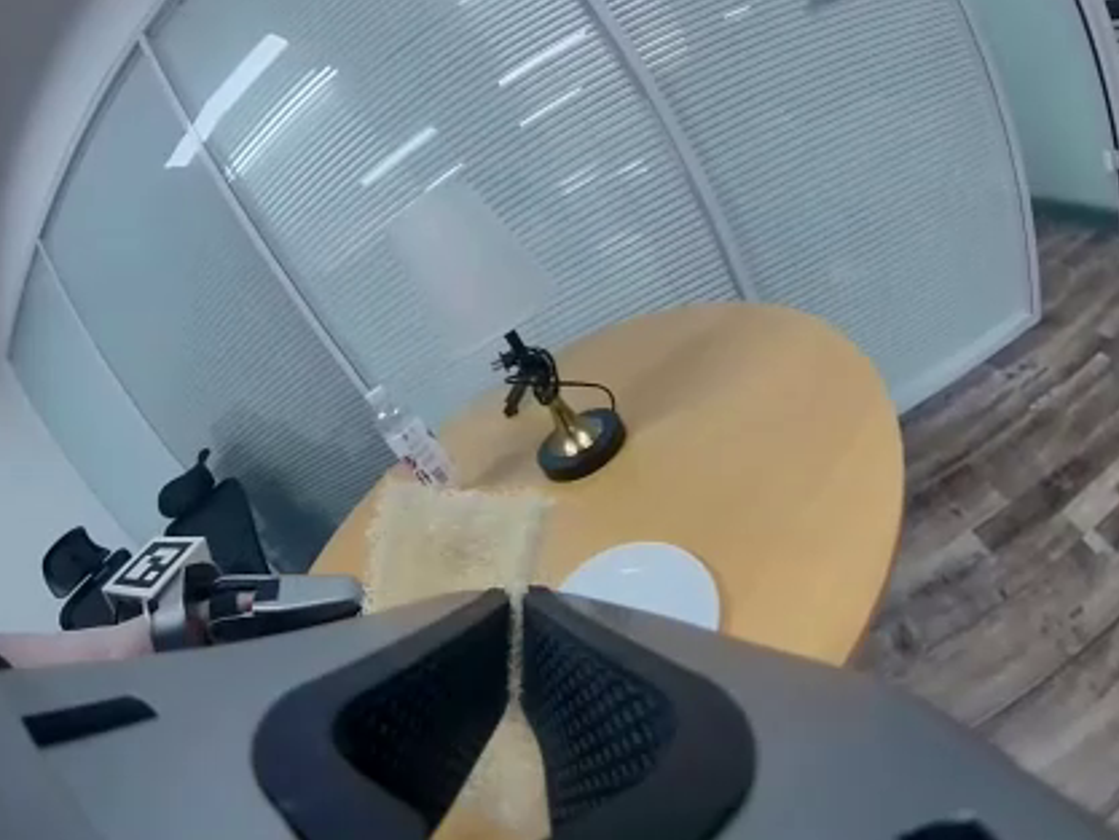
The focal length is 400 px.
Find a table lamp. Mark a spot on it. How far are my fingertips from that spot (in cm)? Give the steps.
Where the fingertips would meet: pixel (499, 587), depth ~ 10.7 cm
Table lamp: pixel (476, 272), depth ~ 41.6 cm
Ahead = object depth - fingertip depth = 41.6 - 10.7 = 30.9 cm
Right of the fingertips ~ -4.4 cm
Down from the fingertips ~ -18.6 cm
Straight-line distance = sqrt(ahead**2 + right**2 + down**2) = sqrt(30.9**2 + (-4.4)**2 + (-18.6)**2) = 36.3 cm
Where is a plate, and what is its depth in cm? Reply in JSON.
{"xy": [661, 578], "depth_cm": 31.3}
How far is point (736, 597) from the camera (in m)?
0.262
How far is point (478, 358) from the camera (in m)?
1.151
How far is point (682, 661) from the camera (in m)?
0.066
